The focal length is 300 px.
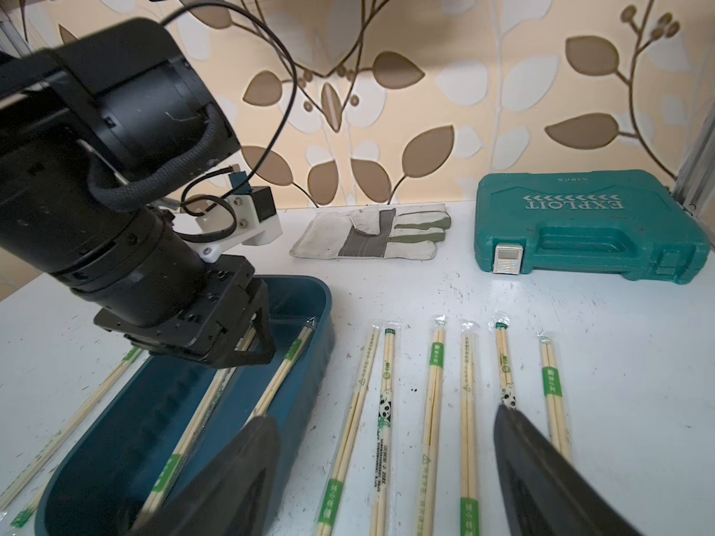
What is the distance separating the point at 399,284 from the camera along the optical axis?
412 mm

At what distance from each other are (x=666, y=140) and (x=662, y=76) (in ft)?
0.300

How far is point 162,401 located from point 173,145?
0.834 ft

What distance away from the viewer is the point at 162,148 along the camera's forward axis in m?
0.158

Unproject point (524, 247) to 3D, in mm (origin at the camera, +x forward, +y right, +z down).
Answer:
(351, 205, -23)

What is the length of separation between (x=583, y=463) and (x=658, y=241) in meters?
0.241

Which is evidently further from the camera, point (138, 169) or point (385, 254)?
point (385, 254)

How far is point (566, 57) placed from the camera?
1.337ft

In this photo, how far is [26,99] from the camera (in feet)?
0.460

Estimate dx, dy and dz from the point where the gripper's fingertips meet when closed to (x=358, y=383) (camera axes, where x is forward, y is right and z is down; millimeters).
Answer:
(217, -5, 62)

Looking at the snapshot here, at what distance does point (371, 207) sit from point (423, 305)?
0.263m

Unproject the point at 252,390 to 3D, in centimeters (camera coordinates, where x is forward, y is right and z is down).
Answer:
(33.3, -11.0, 12.2)

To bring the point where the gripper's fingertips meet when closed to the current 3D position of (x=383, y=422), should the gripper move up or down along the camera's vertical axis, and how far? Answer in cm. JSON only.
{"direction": "down", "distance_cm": 8.4}

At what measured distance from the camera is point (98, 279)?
6.90 inches

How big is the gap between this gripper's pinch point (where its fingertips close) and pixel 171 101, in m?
0.169

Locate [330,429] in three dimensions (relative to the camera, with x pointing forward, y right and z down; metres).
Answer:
(0.285, -0.023, 0.141)

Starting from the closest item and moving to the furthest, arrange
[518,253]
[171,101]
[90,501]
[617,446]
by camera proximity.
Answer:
[171,101]
[617,446]
[90,501]
[518,253]

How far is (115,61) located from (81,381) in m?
0.408

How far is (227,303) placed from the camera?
21.4 cm

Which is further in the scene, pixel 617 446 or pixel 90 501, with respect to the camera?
pixel 90 501

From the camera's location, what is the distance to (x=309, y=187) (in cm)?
63.0

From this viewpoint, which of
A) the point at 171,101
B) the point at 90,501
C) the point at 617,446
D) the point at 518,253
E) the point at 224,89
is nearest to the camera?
the point at 171,101

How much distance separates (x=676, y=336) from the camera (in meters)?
0.277

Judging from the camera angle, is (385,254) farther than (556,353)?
Yes

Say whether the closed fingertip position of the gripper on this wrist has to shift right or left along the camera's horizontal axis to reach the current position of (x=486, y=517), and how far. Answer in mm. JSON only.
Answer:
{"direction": "right", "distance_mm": 86}

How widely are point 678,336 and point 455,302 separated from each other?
21.8 centimetres

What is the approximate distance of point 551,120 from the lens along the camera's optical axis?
453mm
